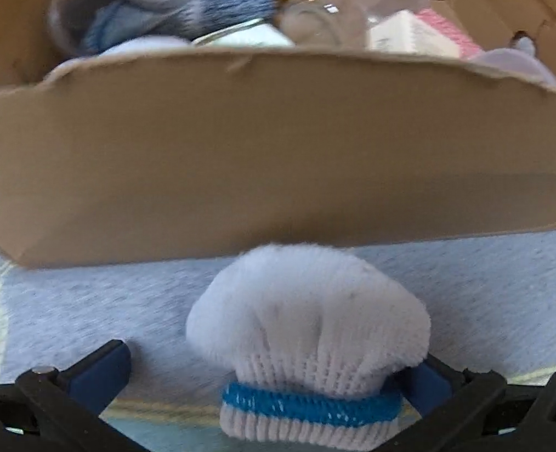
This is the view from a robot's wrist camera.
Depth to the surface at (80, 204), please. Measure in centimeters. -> Roughly 11.2 centimeters
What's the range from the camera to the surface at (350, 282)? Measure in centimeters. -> Roughly 12.0 centimeters
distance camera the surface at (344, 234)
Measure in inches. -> Roughly 6.0 inches
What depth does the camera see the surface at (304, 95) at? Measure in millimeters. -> Roughly 81 millimeters
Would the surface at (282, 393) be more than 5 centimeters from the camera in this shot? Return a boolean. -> True
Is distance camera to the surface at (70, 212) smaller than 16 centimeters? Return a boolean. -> True
